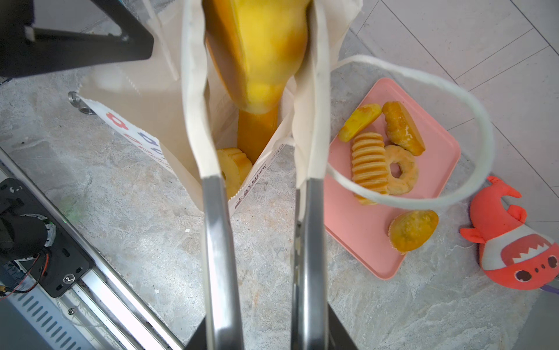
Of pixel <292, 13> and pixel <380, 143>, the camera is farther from pixel <380, 143>.
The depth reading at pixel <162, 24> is 14 cm.
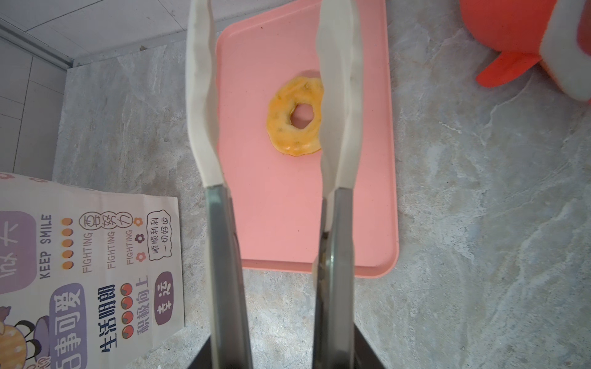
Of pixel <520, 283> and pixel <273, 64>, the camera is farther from pixel <273, 64>.
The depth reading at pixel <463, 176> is 24 cm.
